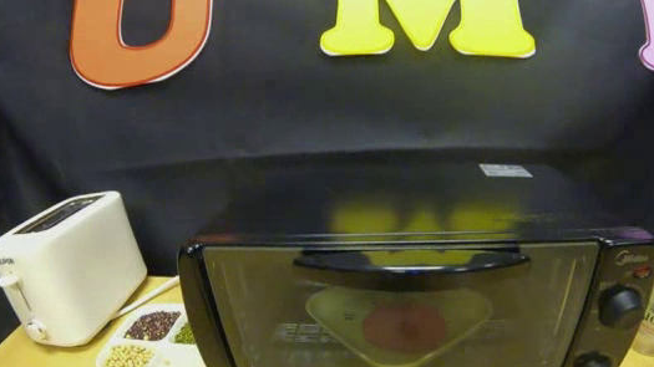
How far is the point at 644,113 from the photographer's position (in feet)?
1.607

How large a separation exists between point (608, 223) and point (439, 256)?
0.404 ft

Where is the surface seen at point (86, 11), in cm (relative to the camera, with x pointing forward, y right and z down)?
(52.0, -41.1, -34.1)

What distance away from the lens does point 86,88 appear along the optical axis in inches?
21.55

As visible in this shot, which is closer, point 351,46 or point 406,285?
point 406,285

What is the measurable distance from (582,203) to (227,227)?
0.855ft

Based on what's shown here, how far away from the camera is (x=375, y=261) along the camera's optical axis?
0.208 metres

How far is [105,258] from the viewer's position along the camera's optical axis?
1.490 feet

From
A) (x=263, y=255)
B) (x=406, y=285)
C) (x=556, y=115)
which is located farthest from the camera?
(x=556, y=115)

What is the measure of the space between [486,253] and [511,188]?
12.7 centimetres

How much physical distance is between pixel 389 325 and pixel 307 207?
0.376ft

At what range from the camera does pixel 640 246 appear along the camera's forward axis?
0.184 meters

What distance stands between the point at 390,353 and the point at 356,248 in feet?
0.311

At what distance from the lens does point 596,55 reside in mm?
487

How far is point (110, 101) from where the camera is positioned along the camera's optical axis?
55.1 cm

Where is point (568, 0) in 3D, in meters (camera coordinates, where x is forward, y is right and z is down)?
(0.480, 0.357, -0.346)

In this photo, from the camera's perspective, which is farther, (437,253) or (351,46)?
(351,46)

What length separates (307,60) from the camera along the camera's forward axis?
531 mm

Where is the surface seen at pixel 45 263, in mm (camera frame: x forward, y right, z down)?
(345, -309, 81)

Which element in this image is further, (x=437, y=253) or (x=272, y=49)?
(x=272, y=49)

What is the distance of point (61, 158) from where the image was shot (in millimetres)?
573

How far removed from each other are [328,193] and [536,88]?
0.386 metres

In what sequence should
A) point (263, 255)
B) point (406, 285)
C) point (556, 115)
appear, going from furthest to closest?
point (556, 115), point (263, 255), point (406, 285)
